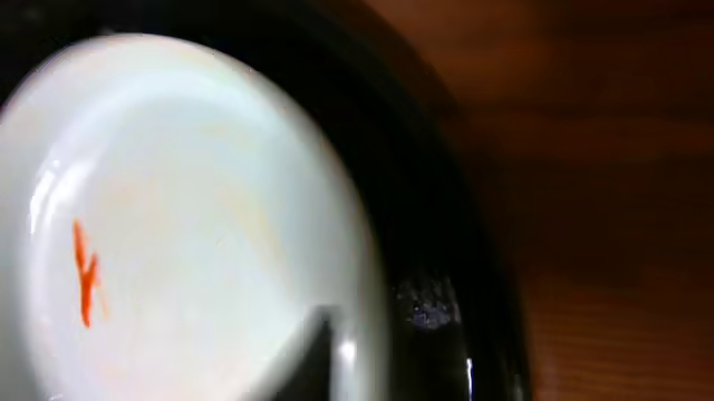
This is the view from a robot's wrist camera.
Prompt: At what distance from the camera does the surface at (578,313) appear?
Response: 11.4cm

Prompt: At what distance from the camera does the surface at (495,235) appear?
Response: 12.0cm

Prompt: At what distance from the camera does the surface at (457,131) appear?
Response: 12.4cm

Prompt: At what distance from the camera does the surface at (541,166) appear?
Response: 11.8cm

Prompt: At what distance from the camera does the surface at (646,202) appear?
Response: 11.0cm

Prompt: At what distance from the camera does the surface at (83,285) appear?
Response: 16.0cm

